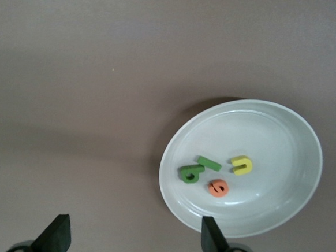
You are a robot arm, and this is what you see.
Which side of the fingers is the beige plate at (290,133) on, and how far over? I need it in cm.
17.7 cm right or so.
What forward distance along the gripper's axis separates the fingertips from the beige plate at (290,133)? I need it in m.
0.108 m or so.
